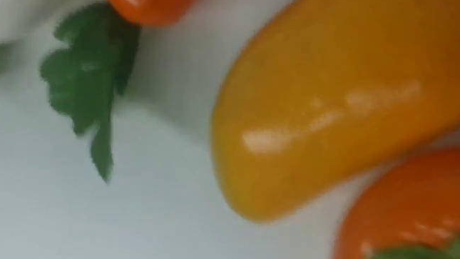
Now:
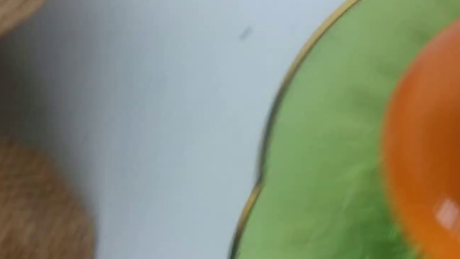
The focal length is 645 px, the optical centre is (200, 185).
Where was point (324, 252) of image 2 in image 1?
out of view
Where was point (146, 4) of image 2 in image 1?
out of view
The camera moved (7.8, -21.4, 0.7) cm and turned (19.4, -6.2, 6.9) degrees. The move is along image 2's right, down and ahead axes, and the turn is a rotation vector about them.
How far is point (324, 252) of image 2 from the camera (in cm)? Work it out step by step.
Same point in image 1: out of view, so can't triangulate
Estimated depth ≈ 24.1 cm
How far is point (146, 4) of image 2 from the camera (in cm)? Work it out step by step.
Same point in image 1: out of view, so can't triangulate
Estimated depth ≈ 33.0 cm
